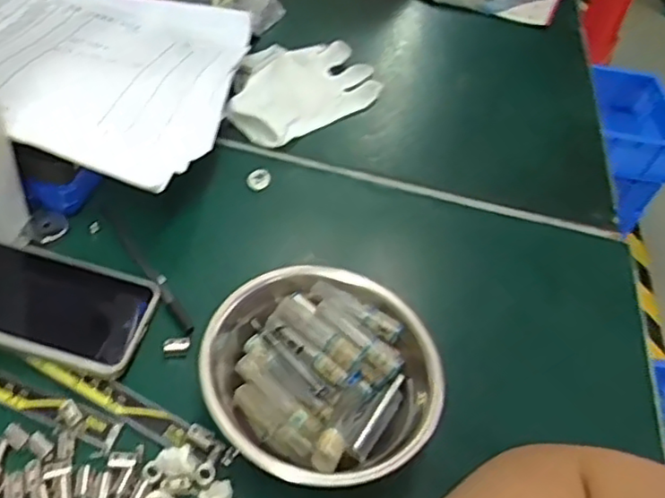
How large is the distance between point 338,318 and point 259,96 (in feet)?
0.79

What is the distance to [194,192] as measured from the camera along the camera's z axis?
495mm

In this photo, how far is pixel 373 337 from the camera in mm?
372

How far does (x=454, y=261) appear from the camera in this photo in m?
0.51

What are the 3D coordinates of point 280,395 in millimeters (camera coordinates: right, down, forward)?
(-31, 81, 366)

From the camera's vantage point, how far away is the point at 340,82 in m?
0.61

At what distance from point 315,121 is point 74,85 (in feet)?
0.69

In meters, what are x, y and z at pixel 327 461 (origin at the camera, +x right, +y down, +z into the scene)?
(-0.004, 0.104, 0.328)

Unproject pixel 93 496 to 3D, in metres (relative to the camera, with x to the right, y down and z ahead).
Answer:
(-0.123, 0.126, 0.326)

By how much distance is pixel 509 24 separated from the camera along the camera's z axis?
2.470ft

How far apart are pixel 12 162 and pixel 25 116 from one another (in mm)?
33

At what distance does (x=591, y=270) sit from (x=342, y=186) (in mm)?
193

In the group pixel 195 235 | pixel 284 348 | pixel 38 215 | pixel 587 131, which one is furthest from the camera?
pixel 587 131

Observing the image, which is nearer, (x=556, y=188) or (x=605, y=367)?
(x=605, y=367)

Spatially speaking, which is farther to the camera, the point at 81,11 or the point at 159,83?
the point at 81,11

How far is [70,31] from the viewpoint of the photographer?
510 mm

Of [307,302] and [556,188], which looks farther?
[556,188]

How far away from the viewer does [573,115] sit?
62.5 centimetres

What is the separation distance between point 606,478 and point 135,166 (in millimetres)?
305

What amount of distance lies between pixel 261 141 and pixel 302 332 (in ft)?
0.72

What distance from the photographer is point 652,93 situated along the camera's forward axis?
161.7 cm

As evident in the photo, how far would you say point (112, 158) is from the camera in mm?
397

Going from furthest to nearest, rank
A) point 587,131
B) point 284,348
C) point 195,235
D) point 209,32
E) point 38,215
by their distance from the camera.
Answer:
point 587,131 → point 209,32 → point 195,235 → point 38,215 → point 284,348
